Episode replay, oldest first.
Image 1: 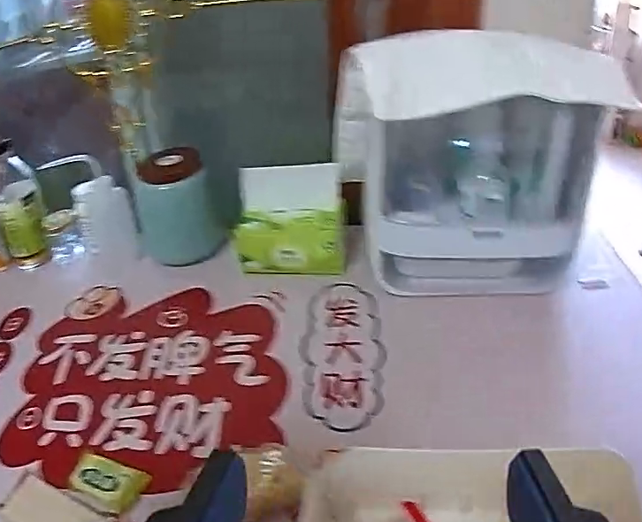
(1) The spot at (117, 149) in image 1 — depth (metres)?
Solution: 0.757 meters
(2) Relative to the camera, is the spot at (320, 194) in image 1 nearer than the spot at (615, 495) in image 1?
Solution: no
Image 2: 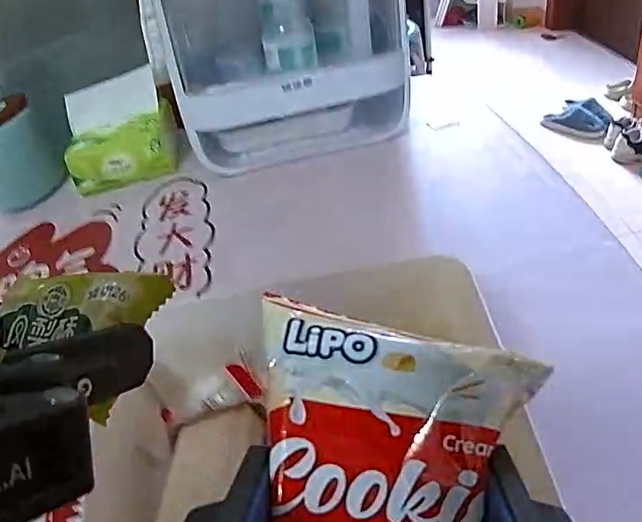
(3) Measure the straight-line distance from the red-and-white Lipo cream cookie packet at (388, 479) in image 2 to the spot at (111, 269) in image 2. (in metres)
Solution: 0.482 meters
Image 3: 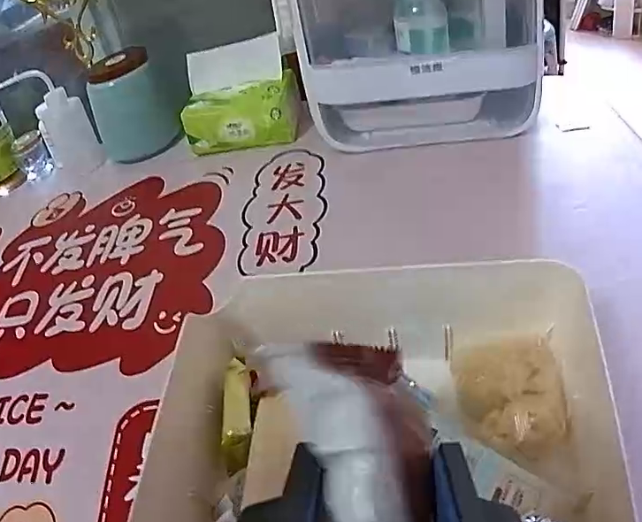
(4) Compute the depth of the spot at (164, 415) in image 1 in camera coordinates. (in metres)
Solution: 0.514 meters
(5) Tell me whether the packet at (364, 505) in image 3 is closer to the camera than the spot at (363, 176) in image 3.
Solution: yes
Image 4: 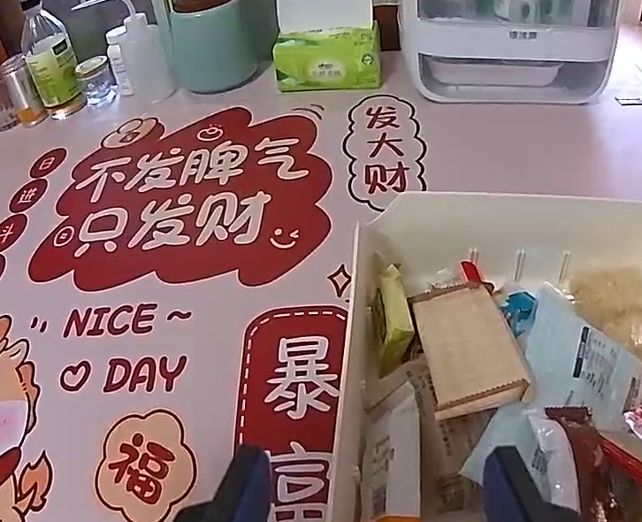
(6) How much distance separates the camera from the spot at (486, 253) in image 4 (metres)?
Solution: 0.401 meters
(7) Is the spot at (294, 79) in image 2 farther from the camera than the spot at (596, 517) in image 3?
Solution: yes
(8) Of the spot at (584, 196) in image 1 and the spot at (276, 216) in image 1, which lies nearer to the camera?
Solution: the spot at (584, 196) in image 1
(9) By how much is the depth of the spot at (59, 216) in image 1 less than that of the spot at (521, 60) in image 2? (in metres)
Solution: 1.750 meters
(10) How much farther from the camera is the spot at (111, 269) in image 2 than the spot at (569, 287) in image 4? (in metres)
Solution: 0.137 meters
